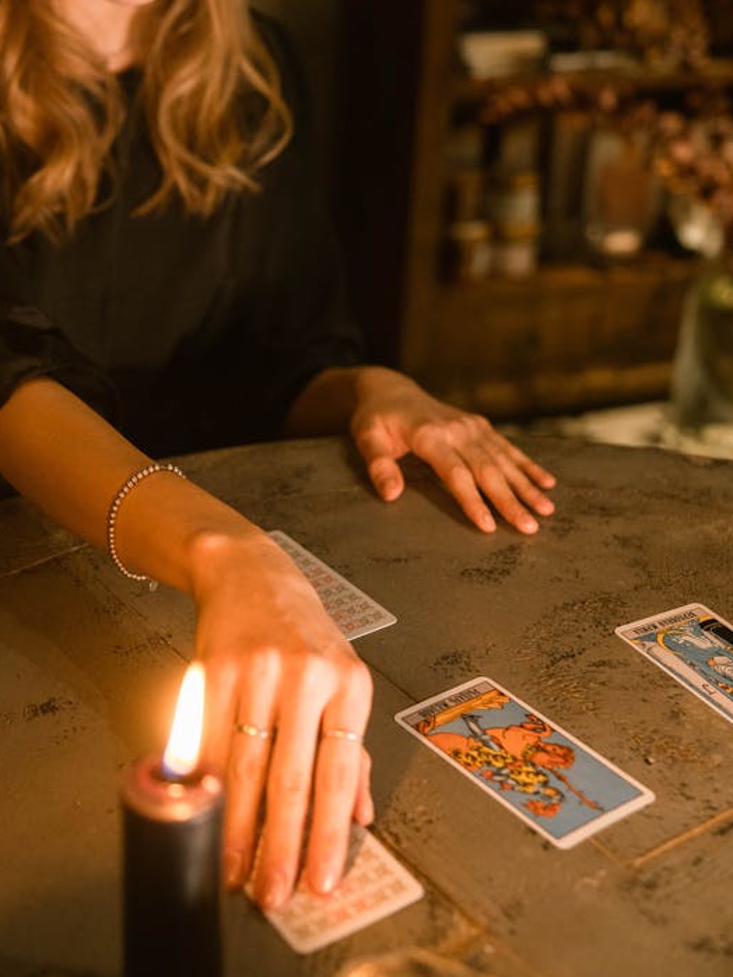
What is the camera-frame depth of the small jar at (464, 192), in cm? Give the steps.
Edges: (467, 167), (467, 222)
Physical span across the view ≈ 12.8 cm
Span in pixels = 222 - 167 = 55 px
Focal length ≈ 1290 px
Distance = focal length · physical span / span in pixels = 1290 · 12.8 / 55 = 300.2 cm
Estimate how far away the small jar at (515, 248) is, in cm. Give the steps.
Edges: (516, 224), (516, 280)
Physical span across the view ≈ 13.2 cm
Span in pixels = 280 - 224 = 56 px
Distance = focal length · physical span / span in pixels = 1290 · 13.2 / 56 = 304.1 cm
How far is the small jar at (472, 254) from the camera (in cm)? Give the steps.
Edges: (469, 220), (469, 282)
Physical span across the view ≈ 14.4 cm
Span in pixels = 282 - 220 = 62 px
Distance = focal length · physical span / span in pixels = 1290 · 14.4 / 62 = 299.6 cm
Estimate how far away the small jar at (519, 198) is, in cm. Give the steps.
Edges: (520, 171), (520, 233)
Physical span across the view ≈ 14.3 cm
Span in pixels = 233 - 171 = 62 px
Distance = focal length · physical span / span in pixels = 1290 · 14.3 / 62 = 297.5 cm
